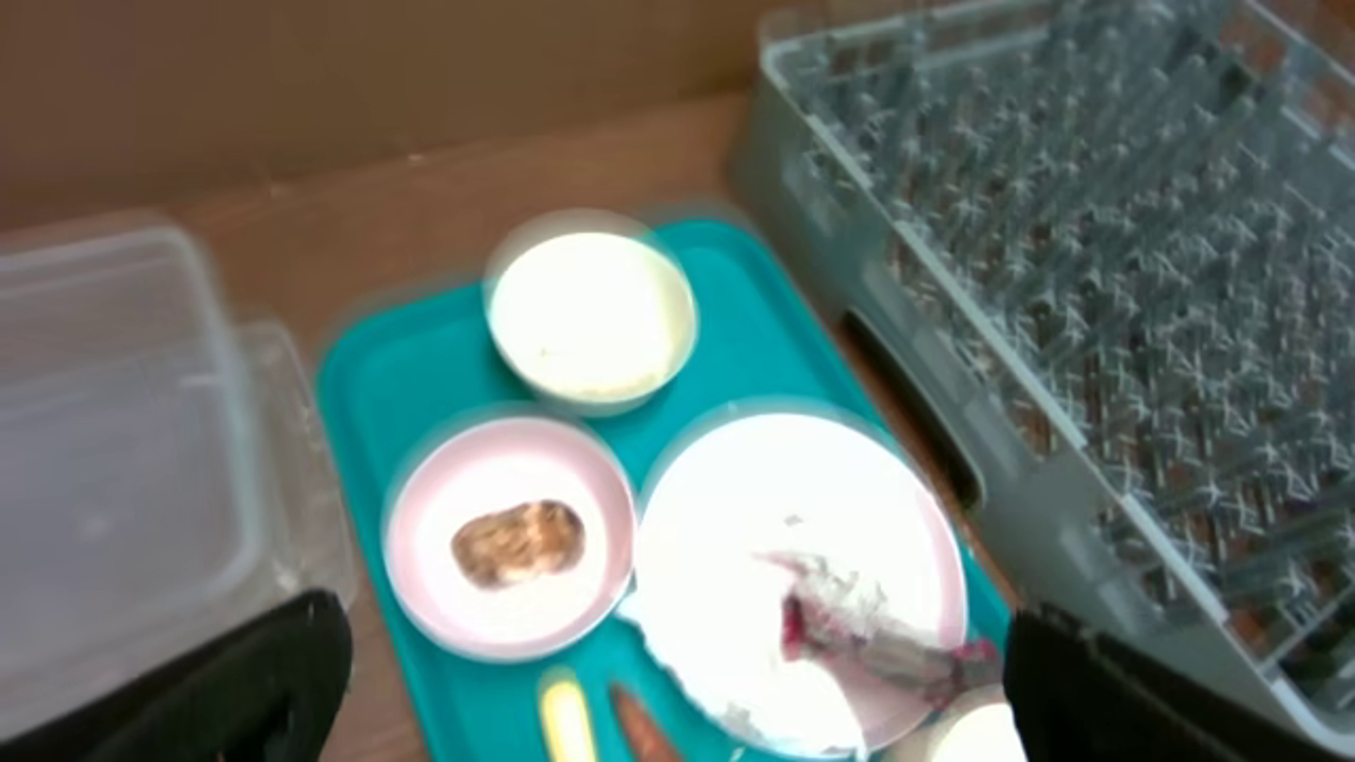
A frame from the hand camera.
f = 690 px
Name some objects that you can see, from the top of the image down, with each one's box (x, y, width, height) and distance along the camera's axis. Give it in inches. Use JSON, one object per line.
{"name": "gray dish rack", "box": [733, 0, 622, 756], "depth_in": 21.1}
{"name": "pale yellow bowl", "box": [485, 212, 212, 205], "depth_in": 17.0}
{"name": "clear plastic bin", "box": [0, 216, 354, 523], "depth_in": 13.9}
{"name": "teal tray", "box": [320, 220, 688, 542], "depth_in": 16.3}
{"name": "pink plate", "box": [635, 409, 333, 340], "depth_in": 16.0}
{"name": "pink plate", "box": [383, 415, 252, 248], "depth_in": 14.1}
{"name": "brown food piece", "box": [451, 500, 133, 88], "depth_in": 13.9}
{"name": "crumpled plastic wrapper", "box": [775, 552, 226, 157], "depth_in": 15.1}
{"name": "yellow marker", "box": [540, 669, 57, 93], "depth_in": 13.2}

